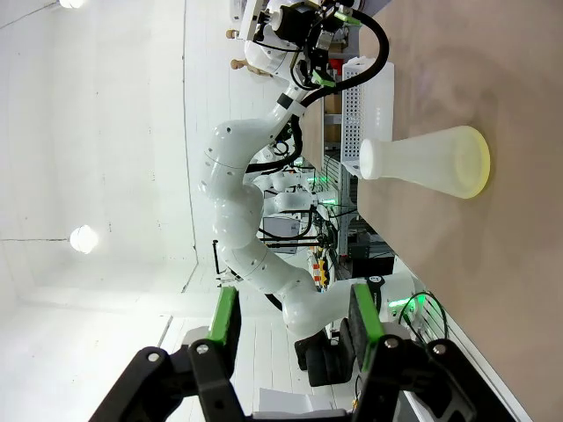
[request] Quick one: depth of the spot at pixel [158, 231]?
[reply] ~13.8ft
[request] Estimate the distance between the camera and the flask at [431, 160].
[reply] ~1.2ft
[request] How far are the spot at pixel [150, 126] and the flask at [431, 160] from each other?
[reply] ~13.3ft
[request] the spot at pixel [185, 389] or the spot at pixel [77, 103] nearer to camera
[reply] the spot at pixel [185, 389]
